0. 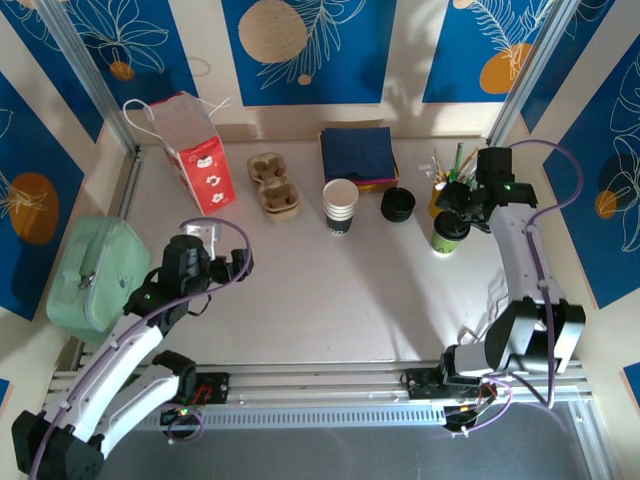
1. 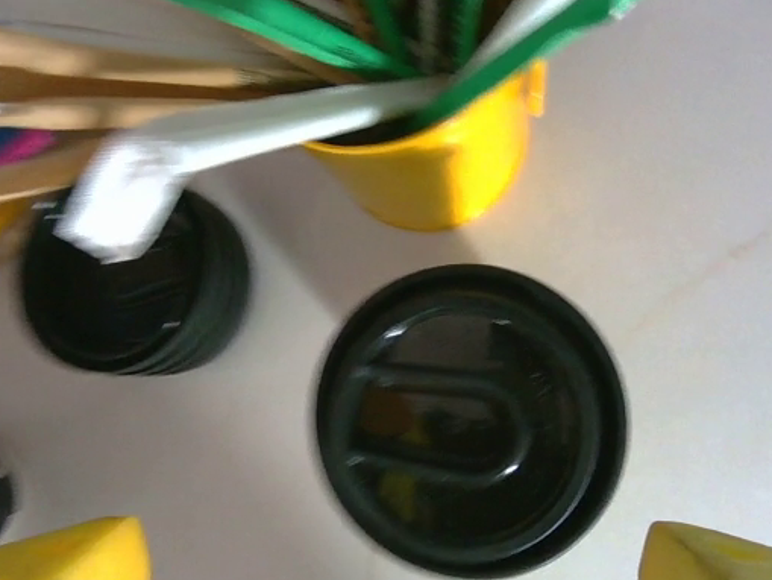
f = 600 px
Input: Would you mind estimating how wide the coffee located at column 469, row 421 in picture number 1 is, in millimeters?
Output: 86 mm.
